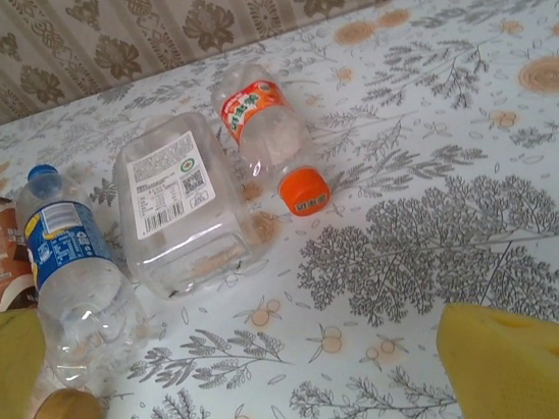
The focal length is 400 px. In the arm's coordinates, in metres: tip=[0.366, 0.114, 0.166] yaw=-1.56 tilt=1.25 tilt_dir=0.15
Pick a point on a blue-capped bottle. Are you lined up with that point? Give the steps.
Blue-capped bottle: pixel (93, 319)
Spot straight below the gripper: below the image
Offset right in the image ≈ -0.134 m
Offset up in the image ≈ 0.067 m
Image right, in the arm's axes = (cos(yaw), sin(yaw)) = (cos(-1.56), sin(-1.56)) = (0.011, -1.000)
Image up, in the arm's axes = (-sin(yaw), cos(yaw)) = (1.000, 0.011)
Move = offset right * image right + offset up * image up = -0.134 * (0.011, -1.000) + 0.067 * (1.000, 0.011) = (0.066, 0.135) m
Goal = tip + move = (0.366, 0.114) + (0.066, 0.135) = (0.432, 0.249) m
Distance to move = sqrt(0.066^2 + 0.135^2) = 0.150 m
Lined up (within 0.02 m)? 0.150 >= 0.02, so no
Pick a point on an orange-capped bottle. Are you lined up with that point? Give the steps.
Orange-capped bottle: pixel (271, 138)
Spot straight below the gripper: below the image
Offset right in the image ≈ -0.010 m
Offset up in the image ≈ 0.173 m
Image right, in the arm's axes = (cos(yaw), sin(yaw)) = (cos(-1.56), sin(-1.56)) = (0.011, -1.000)
Image up, in the arm's axes = (-sin(yaw), cos(yaw)) = (1.000, 0.011)
Move = offset right * image right + offset up * image up = -0.010 * (0.011, -1.000) + 0.173 * (1.000, 0.011) = (0.173, 0.012) m
Goal = tip + move = (0.366, 0.114) + (0.173, 0.012) = (0.539, 0.126) m
Distance to move = sqrt(0.173^2 + 0.012^2) = 0.173 m
Lined up (within 0.02 m)? 0.173 >= 0.02, so no
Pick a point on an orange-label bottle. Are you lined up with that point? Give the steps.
Orange-label bottle: pixel (260, 95)
Spot straight below the gripper: below the image
Offset right in the image ≈ -0.013 m
Offset up in the image ≈ 0.218 m
Image right, in the arm's axes = (cos(yaw), sin(yaw)) = (cos(-1.56), sin(-1.56)) = (0.011, -1.000)
Image up, in the arm's axes = (-sin(yaw), cos(yaw)) = (1.000, 0.011)
Move = offset right * image right + offset up * image up = -0.013 * (0.011, -1.000) + 0.218 * (1.000, 0.011) = (0.218, 0.015) m
Goal = tip + move = (0.366, 0.114) + (0.218, 0.015) = (0.584, 0.129) m
Distance to move = sqrt(0.218^2 + 0.015^2) = 0.219 m
Lined up (within 0.02 m)? 0.219 >= 0.02, so no
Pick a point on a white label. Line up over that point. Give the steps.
White label: pixel (169, 179)
Spot straight below the gripper: below the image
Offset right in the image ≈ -0.091 m
Offset up in the image ≈ 0.167 m
Image right, in the arm's axes = (cos(yaw), sin(yaw)) = (cos(-1.56), sin(-1.56)) = (0.011, -1.000)
Image up, in the arm's axes = (-sin(yaw), cos(yaw)) = (1.000, 0.011)
Move = offset right * image right + offset up * image up = -0.091 * (0.011, -1.000) + 0.167 * (1.000, 0.011) = (0.166, 0.093) m
Goal = tip + move = (0.366, 0.114) + (0.166, 0.093) = (0.532, 0.207) m
Distance to move = sqrt(0.166^2 + 0.093^2) = 0.190 m
Lined up before the move (within 0.02 m)? 0.190 >= 0.02, so no
